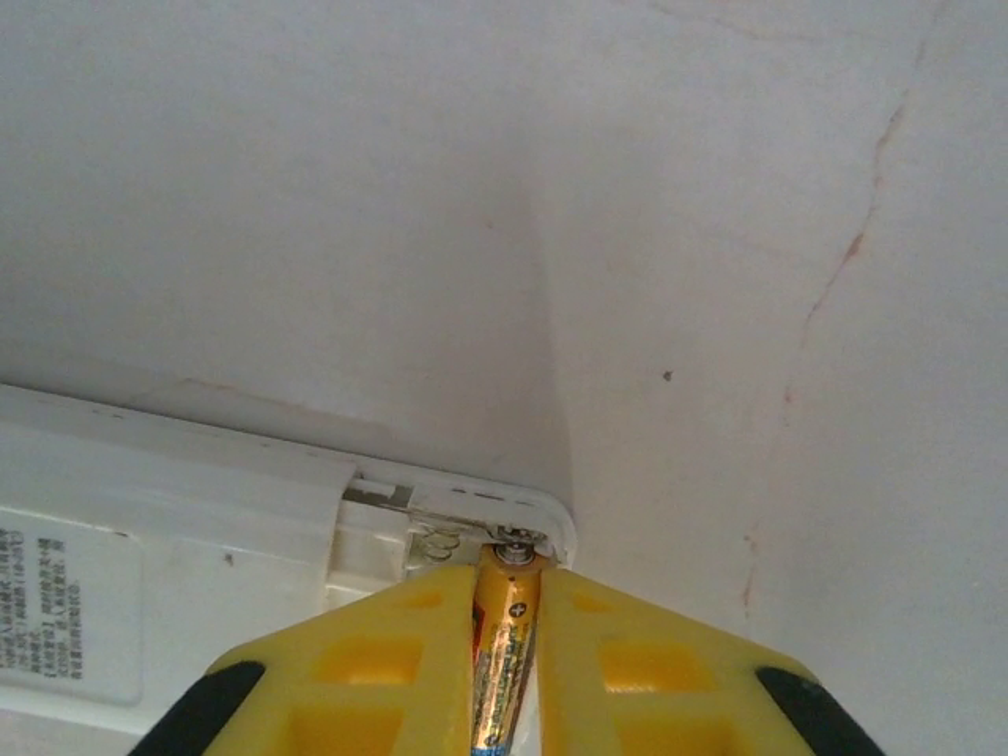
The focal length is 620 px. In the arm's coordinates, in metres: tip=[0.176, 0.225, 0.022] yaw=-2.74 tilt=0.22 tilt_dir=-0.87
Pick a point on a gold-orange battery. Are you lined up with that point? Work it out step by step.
Gold-orange battery: pixel (506, 646)
Going straight down, the gripper lands at: (509, 599)
Error right in the picture ≈ 0.000 m
Error up in the picture ≈ -0.005 m
Picture right, in the arm's axes = (cos(yaw), sin(yaw)) = (cos(-2.74), sin(-2.74)) = (-0.920, -0.391)
Picture up, in the arm's axes = (-sin(yaw), cos(yaw)) = (0.391, -0.920)
Move = error right × picture right + error up × picture up = 0.000 × (-0.920, -0.391) + (-0.005) × (0.391, -0.920) = (-0.002, 0.005) m
Target = tip + move = (0.176, 0.225) + (-0.002, 0.005) = (0.174, 0.230) m
Distance to move = √((-0.002)² + 0.005²) = 0.005 m
Lined up (within 0.02 m)? 0.005 < 0.02, so yes
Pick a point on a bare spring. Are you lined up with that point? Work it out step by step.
Bare spring: pixel (432, 547)
Going straight down, the gripper lands at: (509, 599)
Error right in the picture ≈ -0.011 m
Error up in the picture ≈ 0.009 m
Picture right, in the arm's axes = (cos(yaw), sin(yaw)) = (cos(-2.74), sin(-2.74)) = (-0.920, -0.391)
Picture up, in the arm's axes = (-sin(yaw), cos(yaw)) = (0.391, -0.920)
Move = error right × picture right + error up × picture up = -0.011 × (-0.920, -0.391) + 0.009 × (0.391, -0.920) = (0.014, -0.004) m
Target = tip + move = (0.176, 0.225) + (0.014, -0.004) = (0.190, 0.221) m
Distance to move = √(0.014² + (-0.004)²) = 0.015 m
Lined up (within 0.02 m)? 0.015 < 0.02, so yes
